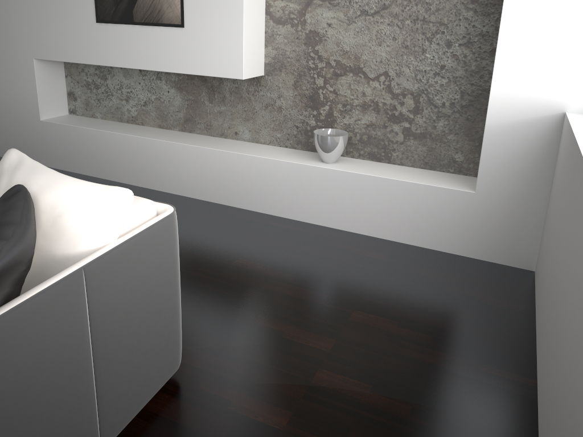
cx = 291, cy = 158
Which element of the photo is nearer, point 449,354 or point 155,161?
point 449,354

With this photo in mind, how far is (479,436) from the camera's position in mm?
1625

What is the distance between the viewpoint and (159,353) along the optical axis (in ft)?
5.41

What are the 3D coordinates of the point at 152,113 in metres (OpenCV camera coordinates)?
(-1.07, -0.35, 3.87)

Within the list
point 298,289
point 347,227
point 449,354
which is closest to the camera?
point 449,354

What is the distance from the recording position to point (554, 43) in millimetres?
2391

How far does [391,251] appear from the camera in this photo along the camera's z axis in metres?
2.86

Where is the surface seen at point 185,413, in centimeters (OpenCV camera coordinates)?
(-35, 85, 167)

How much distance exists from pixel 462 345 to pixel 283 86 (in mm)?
1947

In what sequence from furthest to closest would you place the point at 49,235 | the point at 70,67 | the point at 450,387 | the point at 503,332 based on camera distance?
1. the point at 70,67
2. the point at 503,332
3. the point at 450,387
4. the point at 49,235

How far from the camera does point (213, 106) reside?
362 centimetres

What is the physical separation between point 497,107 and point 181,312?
1841mm

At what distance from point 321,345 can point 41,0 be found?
126 inches

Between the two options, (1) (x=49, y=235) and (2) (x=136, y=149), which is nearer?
(1) (x=49, y=235)

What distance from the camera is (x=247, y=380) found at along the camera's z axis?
1829 millimetres

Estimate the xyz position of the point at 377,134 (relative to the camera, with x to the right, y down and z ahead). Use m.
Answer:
(0.54, -0.15, 3.16)

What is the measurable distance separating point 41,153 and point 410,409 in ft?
11.6

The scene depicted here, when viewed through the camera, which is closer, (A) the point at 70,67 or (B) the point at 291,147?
(B) the point at 291,147

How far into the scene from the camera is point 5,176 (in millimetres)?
1538

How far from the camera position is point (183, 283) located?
2458mm

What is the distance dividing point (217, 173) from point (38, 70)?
5.74 ft

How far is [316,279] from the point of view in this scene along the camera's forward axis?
2533 millimetres

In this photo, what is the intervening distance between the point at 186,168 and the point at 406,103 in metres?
1.56
